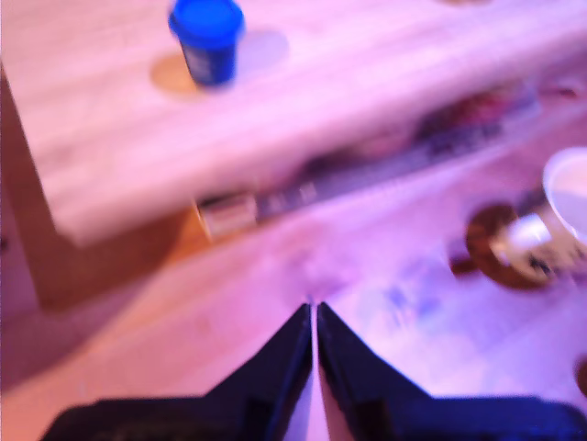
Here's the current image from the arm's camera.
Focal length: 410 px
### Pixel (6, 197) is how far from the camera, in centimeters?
Depth: 34.3 cm.

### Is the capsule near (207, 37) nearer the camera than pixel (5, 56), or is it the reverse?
Closer: the capsule near (207, 37)

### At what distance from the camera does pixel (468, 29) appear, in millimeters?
The depth is 270 mm.

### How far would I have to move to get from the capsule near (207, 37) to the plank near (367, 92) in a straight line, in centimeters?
Around 9.4 cm.

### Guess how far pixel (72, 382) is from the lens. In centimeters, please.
Close to 29.1 cm.

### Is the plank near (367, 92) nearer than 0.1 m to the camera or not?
no

